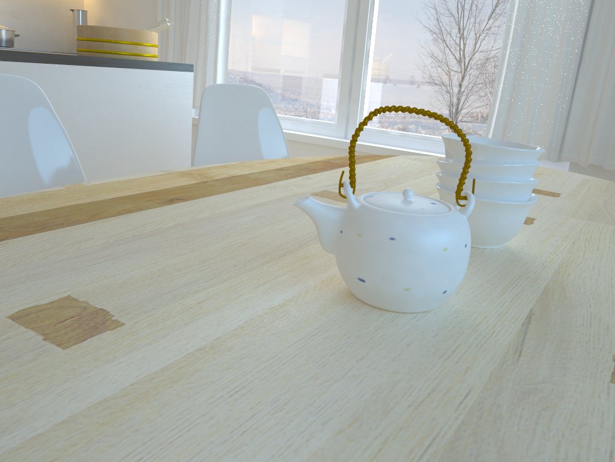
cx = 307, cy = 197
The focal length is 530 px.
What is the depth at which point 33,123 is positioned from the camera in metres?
1.33

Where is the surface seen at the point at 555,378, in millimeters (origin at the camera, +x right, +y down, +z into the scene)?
(213, 155, 457)

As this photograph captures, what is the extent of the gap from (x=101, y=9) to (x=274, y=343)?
4.78m

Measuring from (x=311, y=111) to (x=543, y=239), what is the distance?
290cm

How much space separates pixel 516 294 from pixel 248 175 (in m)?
0.70

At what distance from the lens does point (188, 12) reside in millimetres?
3899

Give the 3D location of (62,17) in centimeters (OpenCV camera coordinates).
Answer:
(-210, -154, 455)

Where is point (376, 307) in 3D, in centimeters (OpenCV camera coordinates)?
(7, 12, 57)

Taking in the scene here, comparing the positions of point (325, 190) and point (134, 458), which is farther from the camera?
point (325, 190)

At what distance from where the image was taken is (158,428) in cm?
35

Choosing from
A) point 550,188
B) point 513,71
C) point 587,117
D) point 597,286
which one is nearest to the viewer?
point 597,286

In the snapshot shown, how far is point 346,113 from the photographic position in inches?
138

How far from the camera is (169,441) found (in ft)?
1.13

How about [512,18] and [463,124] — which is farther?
[463,124]

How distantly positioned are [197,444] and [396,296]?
258mm

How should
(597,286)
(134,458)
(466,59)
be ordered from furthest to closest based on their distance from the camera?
(466,59), (597,286), (134,458)

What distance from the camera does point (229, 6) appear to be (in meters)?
3.78

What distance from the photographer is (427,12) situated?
3134 millimetres

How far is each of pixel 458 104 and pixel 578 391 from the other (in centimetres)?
285

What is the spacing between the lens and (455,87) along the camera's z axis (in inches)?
123

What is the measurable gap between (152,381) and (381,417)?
174 mm

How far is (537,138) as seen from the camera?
270 cm

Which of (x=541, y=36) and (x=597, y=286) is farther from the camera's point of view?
(x=541, y=36)
